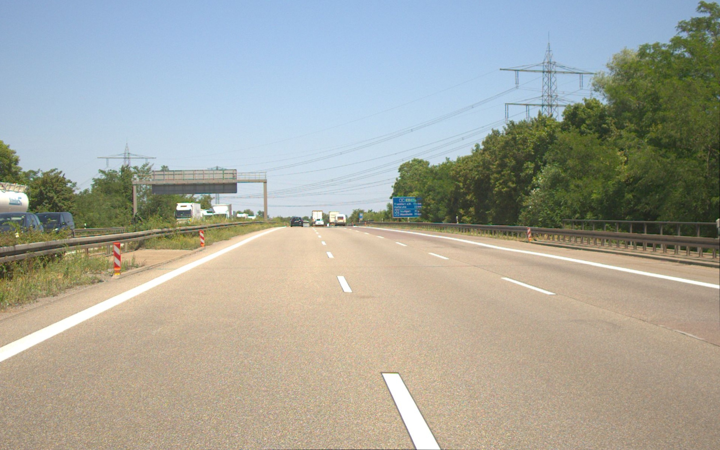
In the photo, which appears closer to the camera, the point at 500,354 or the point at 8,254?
the point at 500,354

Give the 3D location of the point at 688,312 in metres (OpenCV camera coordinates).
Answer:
(4.99, 1.38, 19.40)

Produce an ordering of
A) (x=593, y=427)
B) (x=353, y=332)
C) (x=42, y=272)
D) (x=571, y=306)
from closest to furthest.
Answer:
(x=593, y=427)
(x=353, y=332)
(x=571, y=306)
(x=42, y=272)

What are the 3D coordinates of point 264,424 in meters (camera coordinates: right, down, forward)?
(-0.66, 1.44, 9.12)

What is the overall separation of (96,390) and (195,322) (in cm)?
621

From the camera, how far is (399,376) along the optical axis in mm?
11679

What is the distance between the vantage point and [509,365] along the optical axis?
1266 centimetres

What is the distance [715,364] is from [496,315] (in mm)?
5831

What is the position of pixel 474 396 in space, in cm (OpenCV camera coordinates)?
(96, 144, 1059)

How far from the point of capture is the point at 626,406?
1006 centimetres

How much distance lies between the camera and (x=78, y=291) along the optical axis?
23520 mm

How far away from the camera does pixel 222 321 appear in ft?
56.2

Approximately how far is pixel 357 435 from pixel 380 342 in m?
6.09

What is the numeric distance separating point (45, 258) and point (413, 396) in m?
19.2

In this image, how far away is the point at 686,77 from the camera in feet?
182

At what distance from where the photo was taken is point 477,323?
17.2 meters

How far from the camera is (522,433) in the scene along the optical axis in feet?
29.1

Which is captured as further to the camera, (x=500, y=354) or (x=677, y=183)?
(x=677, y=183)

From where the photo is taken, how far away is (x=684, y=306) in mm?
20461

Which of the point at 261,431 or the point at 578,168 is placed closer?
the point at 261,431

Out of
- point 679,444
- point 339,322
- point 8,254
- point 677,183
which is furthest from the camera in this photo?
point 677,183

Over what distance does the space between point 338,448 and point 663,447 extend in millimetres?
2134

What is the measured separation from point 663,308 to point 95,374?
11.3 m
